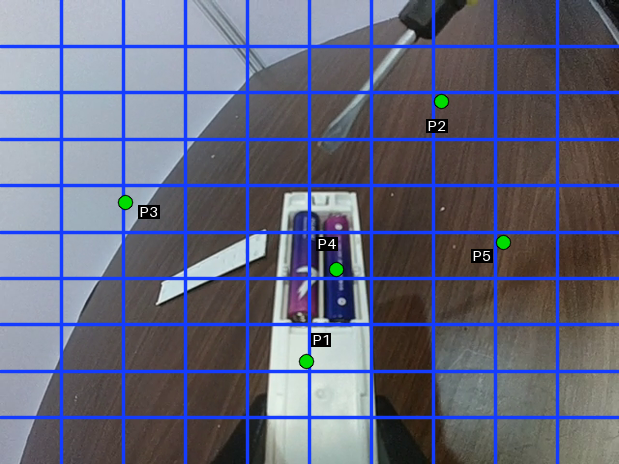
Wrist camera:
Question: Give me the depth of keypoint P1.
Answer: ~0.086 meters

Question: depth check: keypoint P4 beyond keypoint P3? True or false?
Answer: false

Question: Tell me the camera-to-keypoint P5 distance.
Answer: ~0.158 meters

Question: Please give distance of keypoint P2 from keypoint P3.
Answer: ~0.562 meters

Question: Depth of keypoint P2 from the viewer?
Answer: ~0.259 meters

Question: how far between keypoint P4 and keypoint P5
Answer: ~0.108 meters

